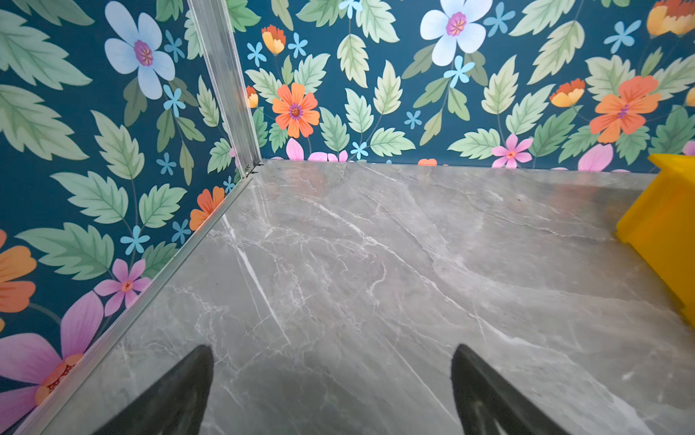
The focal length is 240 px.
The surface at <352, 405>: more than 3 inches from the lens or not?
yes
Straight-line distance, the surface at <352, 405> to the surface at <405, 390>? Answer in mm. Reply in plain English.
Taking depth into account, the surface at <352, 405> and the surface at <405, 390> are 39 millimeters apart.
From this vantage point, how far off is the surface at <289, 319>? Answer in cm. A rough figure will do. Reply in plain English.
Looking through the camera, the surface at <289, 319> is about 22 centimeters away.
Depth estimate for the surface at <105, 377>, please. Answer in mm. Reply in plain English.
Relative to the camera, the surface at <105, 377> sits at a depth of 190 millimeters.
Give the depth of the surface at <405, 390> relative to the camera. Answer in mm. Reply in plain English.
From where the picture was taken, the surface at <405, 390> is about 173 millimeters away.
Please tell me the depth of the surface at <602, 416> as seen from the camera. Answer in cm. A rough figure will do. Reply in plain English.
The surface at <602, 416> has a depth from the camera of 16 centimeters.
